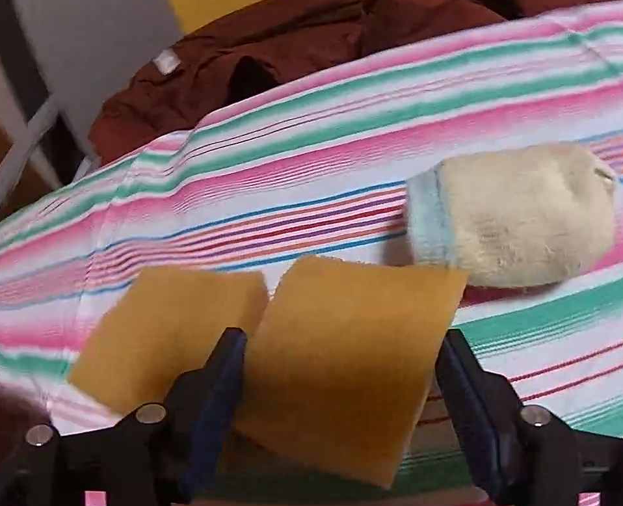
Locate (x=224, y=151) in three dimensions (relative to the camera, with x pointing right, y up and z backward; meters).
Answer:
(-0.057, 0.064, -0.245)

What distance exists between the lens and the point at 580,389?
101 millimetres

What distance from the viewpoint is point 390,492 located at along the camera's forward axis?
10.6 centimetres

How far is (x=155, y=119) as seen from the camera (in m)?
0.651

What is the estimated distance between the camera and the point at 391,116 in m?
0.209

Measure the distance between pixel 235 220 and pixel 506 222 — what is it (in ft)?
0.444

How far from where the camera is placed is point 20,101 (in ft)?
2.690

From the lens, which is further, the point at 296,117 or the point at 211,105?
the point at 211,105

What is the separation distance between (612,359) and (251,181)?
0.190m

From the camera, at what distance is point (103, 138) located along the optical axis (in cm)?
66.2

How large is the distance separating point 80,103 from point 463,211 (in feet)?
3.070

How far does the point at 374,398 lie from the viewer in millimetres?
93

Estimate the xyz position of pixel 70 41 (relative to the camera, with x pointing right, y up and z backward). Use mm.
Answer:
(-543, 450, -669)

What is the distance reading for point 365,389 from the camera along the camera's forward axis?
0.095m

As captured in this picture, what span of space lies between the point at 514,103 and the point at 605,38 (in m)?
0.111

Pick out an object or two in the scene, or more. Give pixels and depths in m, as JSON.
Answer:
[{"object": "folded yellow cloth", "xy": [345, 360], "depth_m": 0.099}]

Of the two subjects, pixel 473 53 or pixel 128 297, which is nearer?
pixel 128 297

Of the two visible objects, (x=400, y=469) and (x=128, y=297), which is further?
(x=128, y=297)
